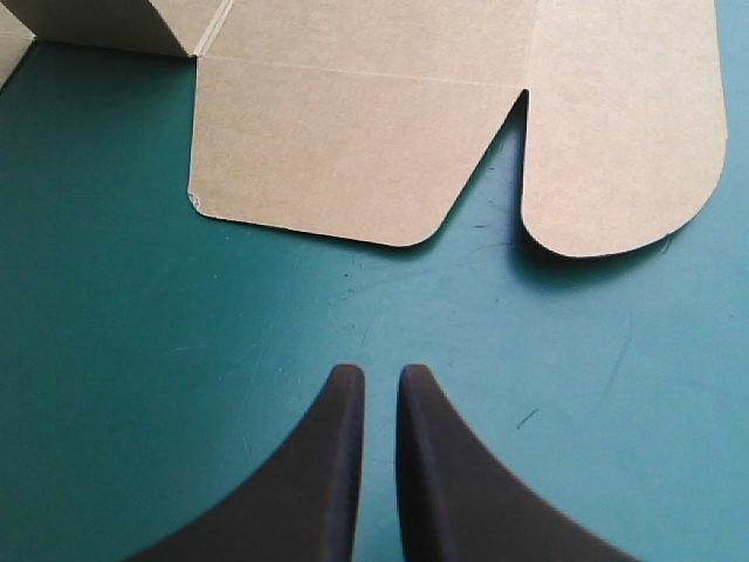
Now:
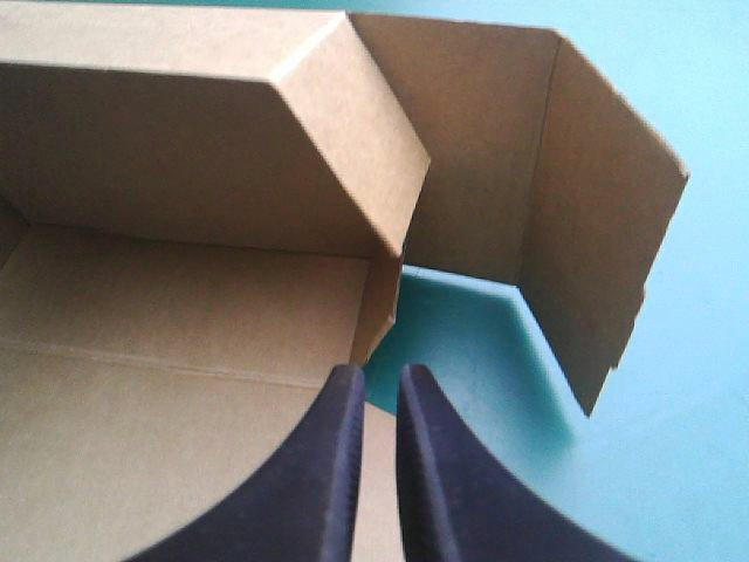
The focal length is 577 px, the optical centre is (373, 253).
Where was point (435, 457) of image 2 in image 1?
on the gripper
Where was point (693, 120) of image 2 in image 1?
out of view
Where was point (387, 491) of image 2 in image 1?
[440, 200]
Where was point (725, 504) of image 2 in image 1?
out of view
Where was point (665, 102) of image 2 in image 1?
out of view
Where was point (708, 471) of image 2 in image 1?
out of view
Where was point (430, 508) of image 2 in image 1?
on the gripper
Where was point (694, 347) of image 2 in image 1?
out of view
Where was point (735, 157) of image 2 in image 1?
out of view
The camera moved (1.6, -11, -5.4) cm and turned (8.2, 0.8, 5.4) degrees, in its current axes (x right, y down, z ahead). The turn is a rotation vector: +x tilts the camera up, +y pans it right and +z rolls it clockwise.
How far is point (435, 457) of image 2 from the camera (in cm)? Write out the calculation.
In image 1: it moves with the camera, so can't triangulate
Estimated depth ~ 8.4 cm
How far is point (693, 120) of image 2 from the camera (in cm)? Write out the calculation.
In image 1: out of view, so can't triangulate
Estimated depth ~ 47.0 cm
